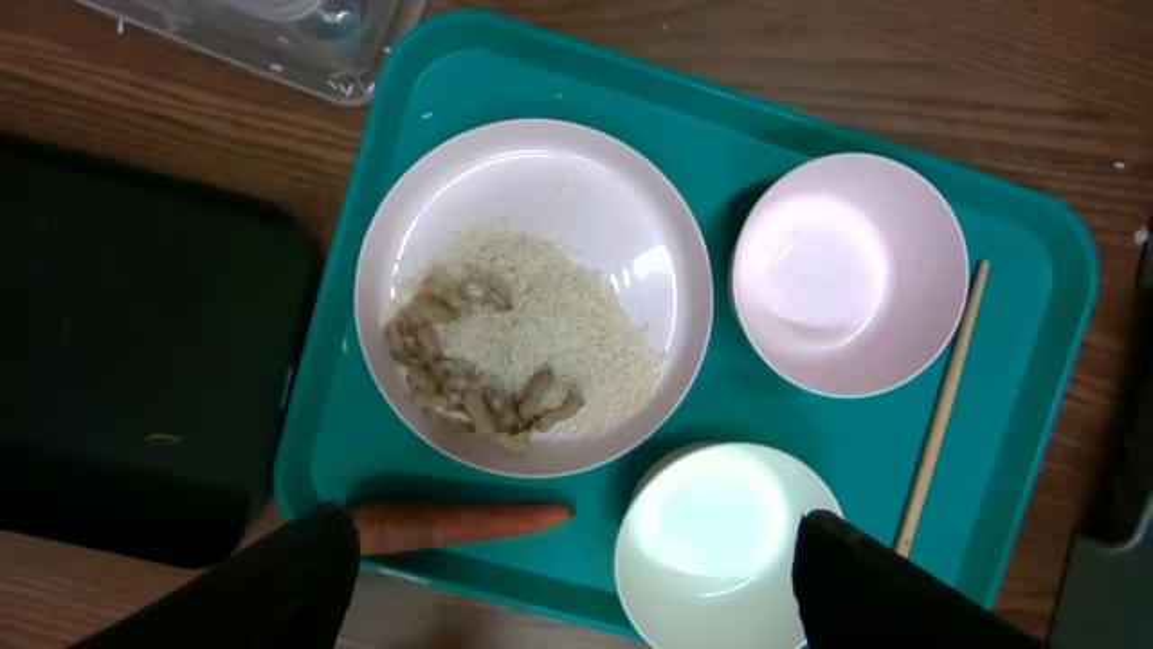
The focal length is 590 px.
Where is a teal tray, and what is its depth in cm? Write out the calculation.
Position in the image: (478, 71)
Endpoints: (328, 259), (1032, 477)
Span in the image = sqrt((1032 - 328)^2 + (477 - 259)^2) = 737 px
True span ≈ 40.9 cm
Distance = focal length * true span / span in the image = 590 * 40.9 / 737 = 32.7 cm
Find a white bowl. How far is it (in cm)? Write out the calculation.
Position in the image: (851, 258)
Endpoints: (850, 154), (850, 395)
Span in the image = 395 - 154 = 241 px
True span ≈ 12.0 cm
Distance = focal length * true span / span in the image = 590 * 12.0 / 241 = 29.4 cm
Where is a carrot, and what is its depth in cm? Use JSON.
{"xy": [402, 529], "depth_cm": 30.2}
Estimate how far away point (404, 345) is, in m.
0.306
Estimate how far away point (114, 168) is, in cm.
30.9
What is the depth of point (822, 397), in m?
0.335
